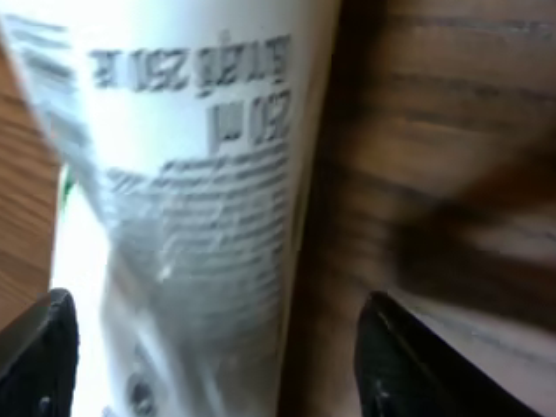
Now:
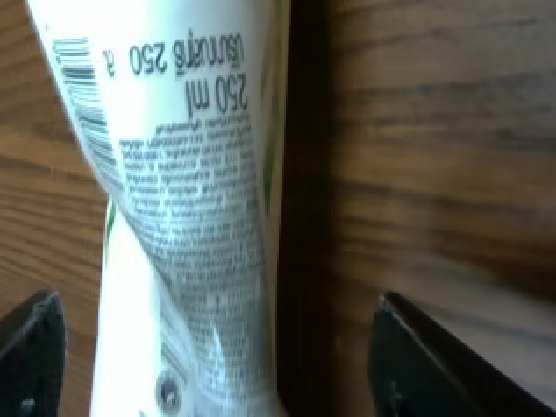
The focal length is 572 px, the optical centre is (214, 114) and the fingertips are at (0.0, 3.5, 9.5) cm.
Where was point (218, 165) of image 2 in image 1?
[243, 212]
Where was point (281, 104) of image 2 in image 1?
[318, 106]
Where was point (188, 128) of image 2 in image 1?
[209, 166]
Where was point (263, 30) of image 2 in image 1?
[318, 22]
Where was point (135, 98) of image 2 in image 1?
[138, 122]
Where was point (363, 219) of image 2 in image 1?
[372, 216]
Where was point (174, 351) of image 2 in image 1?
[155, 363]
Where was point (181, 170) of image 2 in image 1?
[194, 218]
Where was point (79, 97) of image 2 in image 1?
[51, 95]
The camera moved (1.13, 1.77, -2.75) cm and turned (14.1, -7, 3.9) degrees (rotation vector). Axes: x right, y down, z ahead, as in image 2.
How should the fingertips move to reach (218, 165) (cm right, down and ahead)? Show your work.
In image 1: (243, 212)
Lens distortion: small
With the camera's turn undone = (243, 212) rotated by (-14.1, 7, -3.9) degrees = (332, 364)
Parallax in y = 364 − 165 = 199 px
Pixels from centre = 364 − 114 = 250 px
Depth = (focal length × move down − pixels from centre × move ahead) ÷ parallax = (572 × 1.77 − 250 × (-2.75)) ÷ 199 = (1012.44 − (-687.5)) ÷ 199 = 1699.94 ÷ 199 = 8.5 cm
Right of the camera = (x − centre x) × depth ÷ focal length = (218 − 214) × 8.5 ÷ 572 = 0.1 cm
Down from the camera = (y − centre y) × depth ÷ focal length = (165 − 114) × 8.5 ÷ 572 = 0.8 cm
Offset = (right, down, depth) − fingertips = (0.1, 0.8, 8.5) − (0.0, 3.5, 9.5) = (0.1, -2.7, -1.0) cm
Between the fingers? no
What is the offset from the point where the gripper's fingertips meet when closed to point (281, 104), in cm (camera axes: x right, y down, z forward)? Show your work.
In image 1: (318, 106)
Lens distortion: small
With the camera's turn undone = (318, 106) rotated by (-14.1, 7, -3.9) degrees = (400, 241)
Parallax in y = 241 − 104 = 137 px
Pixels from centre = 241 − 114 = 127 px
Depth = (focal length × move down − pixels from centre × move ahead) ÷ parallax = (572 × 1.77 − 127 × (-2.75)) ÷ 137 = (1012.44 − (-349.25)) ÷ 137 = 1361.69 ÷ 137 = 9.9 cm
Right of the camera = (x − centre x) × depth ÷ focal length = (281 − 214) × 9.9 ÷ 572 = 1.2 cm
Down from the camera = (y − centre y) × depth ÷ focal length = (104 − 114) × 9.9 ÷ 572 = -0.2 cm
Offset = (right, down, depth) − fingertips = (1.2, -0.2, 9.9) − (0.0, 3.5, 9.5) = (1.2, -3.7, 0.4) cm
Between the fingers? no
